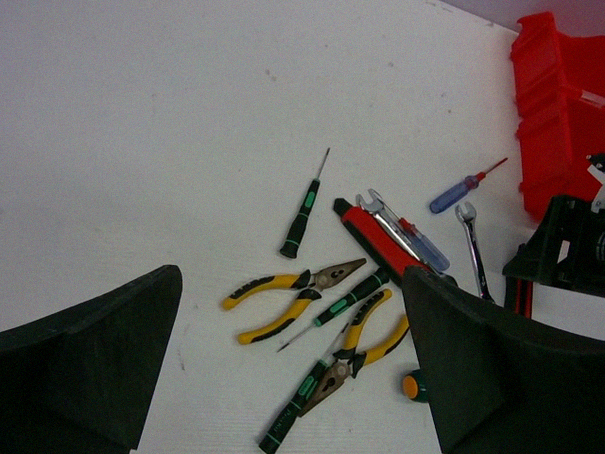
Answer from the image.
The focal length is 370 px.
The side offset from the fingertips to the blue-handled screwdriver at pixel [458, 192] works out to 20.6 centimeters right.
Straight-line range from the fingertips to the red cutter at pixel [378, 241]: 28.2 centimeters.
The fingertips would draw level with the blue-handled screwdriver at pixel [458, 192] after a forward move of 26.1 centimeters.
